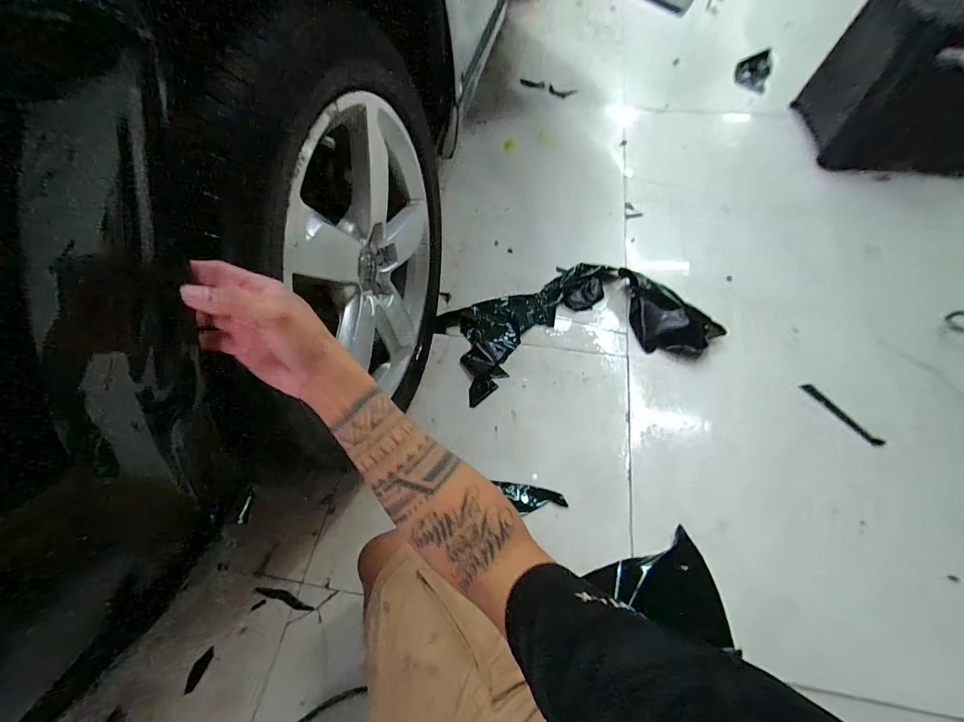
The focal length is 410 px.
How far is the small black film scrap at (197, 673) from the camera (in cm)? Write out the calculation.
Edges: (212, 646), (184, 694)
Real span ≈ 9.5 cm
Span in the image = √((212 − 184)² + (694 − 646)²) = 56 px
Depth = focal length × real span / span in the image = 410 × 9.5 / 56 = 69.6 cm
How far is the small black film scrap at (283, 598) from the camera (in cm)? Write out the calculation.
Edges: (257, 587), (315, 610)
Real span ≈ 11.3 cm
Span in the image = √((315 − 257)² + (610 − 587)²) = 62 px
Depth = focal length × real span / span in the image = 410 × 11.3 / 62 = 74.7 cm
